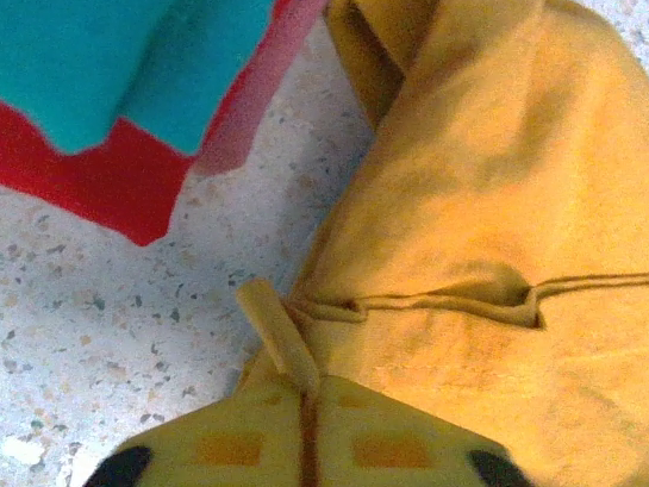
Given the spot at (181, 161) and the spot at (561, 459), return the one closer to the camera.
Options: the spot at (181, 161) | the spot at (561, 459)
the spot at (181, 161)
Check whether the spot at (397, 300) lies at a greater depth than the spot at (472, 82).
Options: Yes | No
Yes
Range to the spot at (537, 425)?
Options: 2 cm | 7 cm | 3 cm | 13 cm
13 cm
distance from the spot at (472, 82) to the spot at (397, 300)?
Options: 10 cm | 5 cm | 2 cm | 22 cm
5 cm
The spot at (251, 238) is how far from the camera?
Options: 11 cm | 6 cm
11 cm
Under 5 cm from the camera, the spot at (382, 376)?
Options: No | Yes
No
How long would a straight line from the spot at (181, 161) to the spot at (251, 238) be (centimeters)? No need to be exact.
4 cm.
